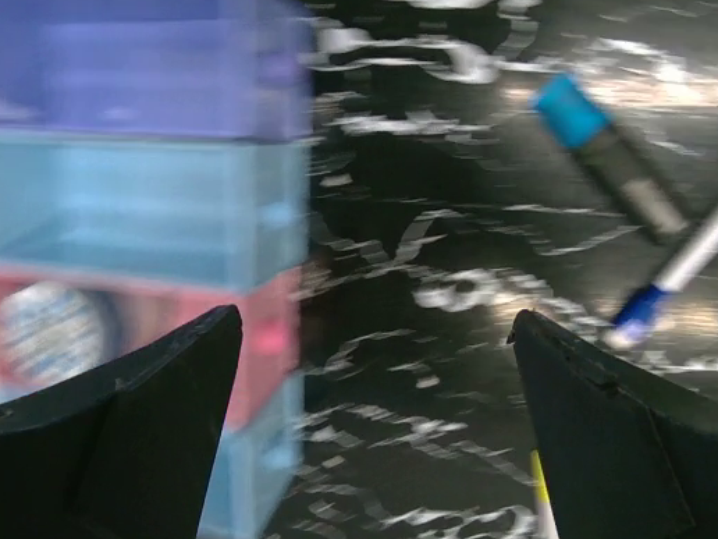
**Question:** So how far away from us is the light blue bin located at (132,205) in this picture?
**Answer:** 35.9cm

**Question:** Find the distance between the pink bin located at (265,358) and the camera.
**Answer:** 31.0cm

**Question:** Work out how far the blue-white cylinder located at (49,330) is from the light blue bin located at (132,205).
**Answer:** 9.4cm

**Question:** Work out how far the surface at (477,250) is from the camera's viewpoint.
**Answer:** 31.4cm

**Question:** Kindly provide the distance between the purple bin located at (118,52) and the pink bin located at (265,358).
**Answer:** 20.9cm

